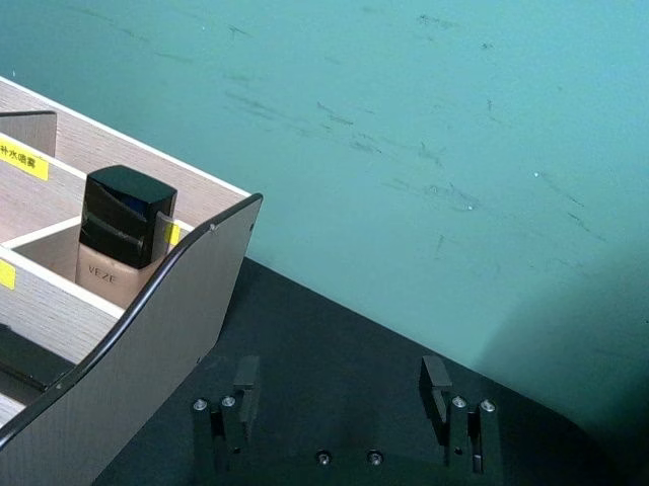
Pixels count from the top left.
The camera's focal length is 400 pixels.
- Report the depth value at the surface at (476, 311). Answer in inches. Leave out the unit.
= 16.3
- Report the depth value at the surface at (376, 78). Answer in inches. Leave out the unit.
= 14.4
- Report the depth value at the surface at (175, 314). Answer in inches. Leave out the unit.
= 8.4
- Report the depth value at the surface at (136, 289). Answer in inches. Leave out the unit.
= 8.4
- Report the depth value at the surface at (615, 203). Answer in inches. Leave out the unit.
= 13.5
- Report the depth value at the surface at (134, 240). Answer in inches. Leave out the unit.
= 7.9
